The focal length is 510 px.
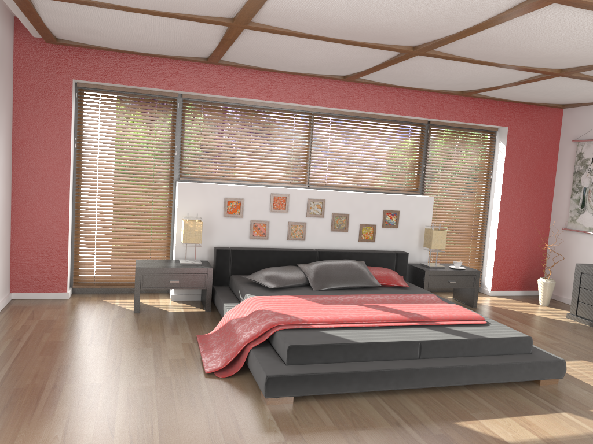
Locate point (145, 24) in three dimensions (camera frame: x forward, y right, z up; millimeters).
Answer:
(3642, -1070, 1403)

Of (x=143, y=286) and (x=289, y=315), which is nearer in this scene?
(x=289, y=315)

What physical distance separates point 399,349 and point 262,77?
3.21 meters

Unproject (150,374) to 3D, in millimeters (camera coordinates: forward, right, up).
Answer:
(3336, -950, -995)

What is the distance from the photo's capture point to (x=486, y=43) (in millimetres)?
3539

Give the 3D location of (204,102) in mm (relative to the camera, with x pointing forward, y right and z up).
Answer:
(5365, -965, 1255)

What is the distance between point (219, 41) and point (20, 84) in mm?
2010

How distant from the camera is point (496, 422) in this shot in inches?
118

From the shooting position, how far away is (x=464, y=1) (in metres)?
2.78

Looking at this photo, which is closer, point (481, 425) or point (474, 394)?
point (481, 425)

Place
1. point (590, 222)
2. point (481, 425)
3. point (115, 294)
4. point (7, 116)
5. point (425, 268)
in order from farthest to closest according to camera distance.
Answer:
1. point (590, 222)
2. point (425, 268)
3. point (115, 294)
4. point (7, 116)
5. point (481, 425)

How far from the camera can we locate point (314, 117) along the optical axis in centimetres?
572

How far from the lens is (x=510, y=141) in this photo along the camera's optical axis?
20.7ft

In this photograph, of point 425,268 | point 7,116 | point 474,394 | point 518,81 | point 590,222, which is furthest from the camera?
point 590,222

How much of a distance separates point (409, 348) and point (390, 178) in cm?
302

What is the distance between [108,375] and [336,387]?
4.78ft

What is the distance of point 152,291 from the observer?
214 inches

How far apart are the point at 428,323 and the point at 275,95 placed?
2877 millimetres

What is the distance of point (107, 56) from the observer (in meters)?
4.87

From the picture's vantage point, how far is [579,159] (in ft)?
20.3

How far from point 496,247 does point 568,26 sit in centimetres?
375

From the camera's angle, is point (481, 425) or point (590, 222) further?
point (590, 222)

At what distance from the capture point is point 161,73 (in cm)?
503
